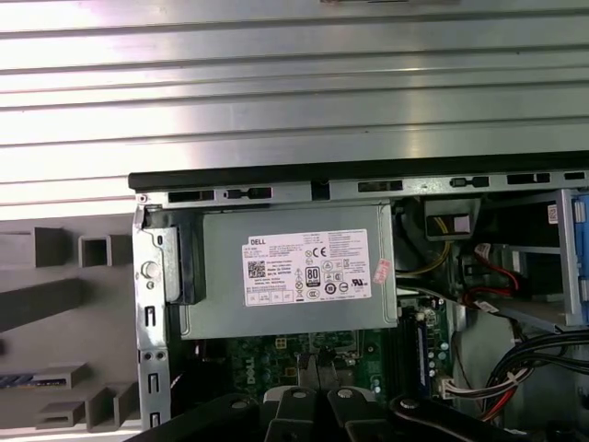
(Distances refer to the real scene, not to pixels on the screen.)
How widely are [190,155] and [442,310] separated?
30.5 centimetres

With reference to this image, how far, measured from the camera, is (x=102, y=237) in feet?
1.10

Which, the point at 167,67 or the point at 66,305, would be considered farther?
the point at 167,67

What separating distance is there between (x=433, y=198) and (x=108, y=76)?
0.36 metres

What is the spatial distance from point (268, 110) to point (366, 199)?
0.687 feet

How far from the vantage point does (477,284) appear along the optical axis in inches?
13.36

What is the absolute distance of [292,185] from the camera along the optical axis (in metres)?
0.21

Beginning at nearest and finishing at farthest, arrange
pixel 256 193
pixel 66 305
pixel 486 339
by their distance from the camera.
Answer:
pixel 256 193, pixel 66 305, pixel 486 339

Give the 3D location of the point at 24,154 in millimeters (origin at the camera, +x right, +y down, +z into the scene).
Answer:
(-285, -76, 382)

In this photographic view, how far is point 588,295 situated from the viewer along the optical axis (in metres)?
0.22

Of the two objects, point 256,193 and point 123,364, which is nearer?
point 256,193

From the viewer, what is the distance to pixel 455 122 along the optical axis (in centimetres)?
39.1

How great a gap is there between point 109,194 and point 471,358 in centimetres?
41.4

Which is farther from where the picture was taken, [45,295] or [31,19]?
[31,19]

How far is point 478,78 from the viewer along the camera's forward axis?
39.2 cm

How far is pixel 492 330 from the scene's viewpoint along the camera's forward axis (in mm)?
378

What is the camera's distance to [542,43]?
1.290 feet

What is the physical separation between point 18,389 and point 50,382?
53 mm

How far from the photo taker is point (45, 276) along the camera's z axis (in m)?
0.37

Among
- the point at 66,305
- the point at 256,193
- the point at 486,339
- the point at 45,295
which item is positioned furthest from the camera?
the point at 486,339

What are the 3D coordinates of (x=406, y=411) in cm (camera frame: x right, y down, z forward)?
(3.0, 4.9, 9.5)

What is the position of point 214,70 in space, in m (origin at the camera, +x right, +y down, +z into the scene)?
(-0.084, -0.166, 0.387)

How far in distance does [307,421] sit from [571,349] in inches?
12.77
